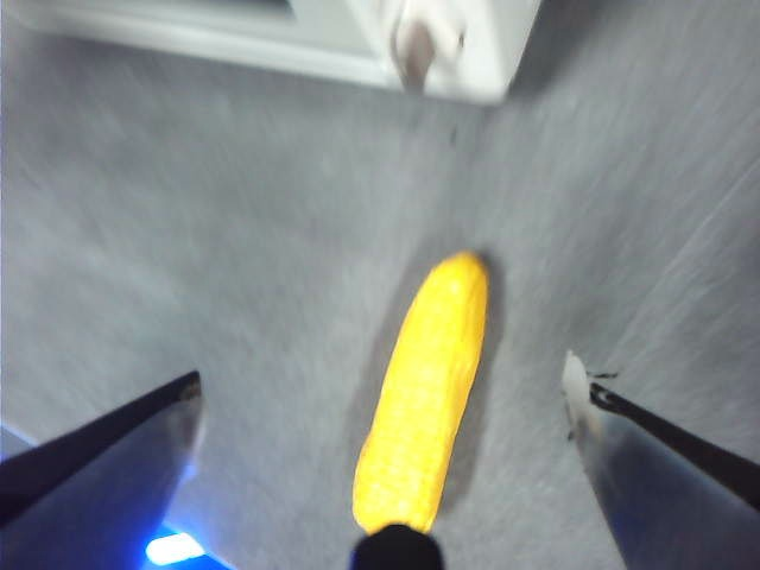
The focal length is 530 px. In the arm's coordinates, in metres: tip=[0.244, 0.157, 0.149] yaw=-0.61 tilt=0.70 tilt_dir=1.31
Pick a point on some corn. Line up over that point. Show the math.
Corn: pixel (428, 393)
Spot straight below the gripper: (456, 409)
Error right in the image ≈ -0.012 m
Error up in the image ≈ 0.006 m
Image right, in the arm's axes = (cos(yaw), sin(yaw)) = (cos(-0.61), sin(-0.61)) = (0.820, -0.573)
Image up, in the arm's axes = (-sin(yaw), cos(yaw)) = (0.573, 0.820)
Move = error right × image right + error up × image up = -0.012 × (0.820, -0.573) + 0.006 × (0.573, 0.820) = (-0.006, 0.012) m
Goal = tip + move = (0.244, 0.157) + (-0.006, 0.012) = (0.238, 0.169) m
Length of the move = √((-0.006)² + 0.012²) = 0.013 m
Lined up already (within 0.02 m)? 0.013 < 0.02, so yes
